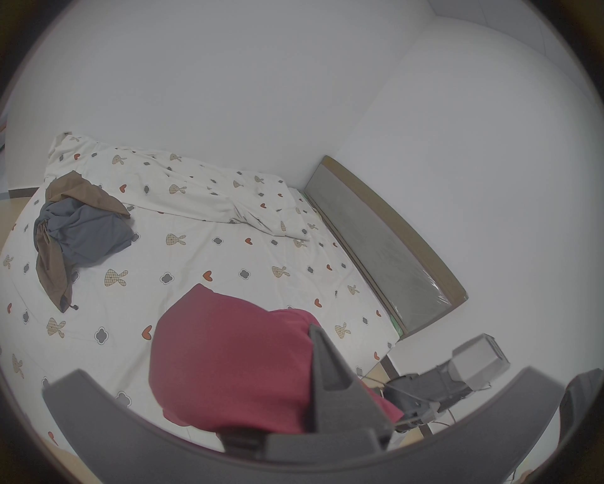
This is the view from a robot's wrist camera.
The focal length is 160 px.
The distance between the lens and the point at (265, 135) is 102.6 cm.
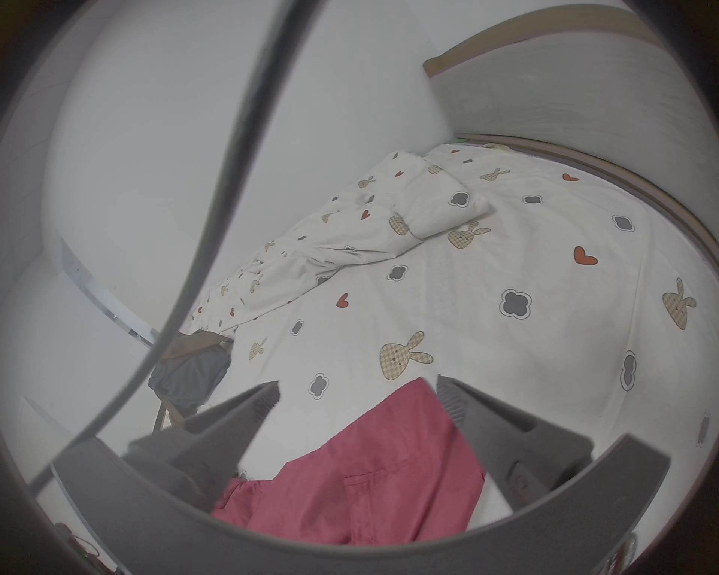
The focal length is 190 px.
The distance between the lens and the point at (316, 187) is 88.1 cm.
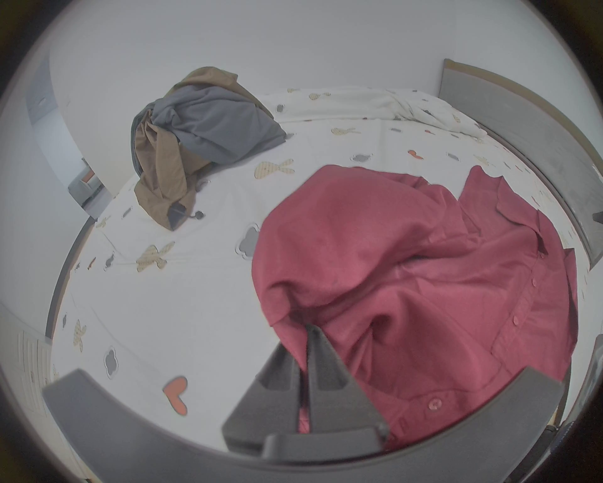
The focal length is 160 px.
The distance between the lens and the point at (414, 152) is 30.4 cm.
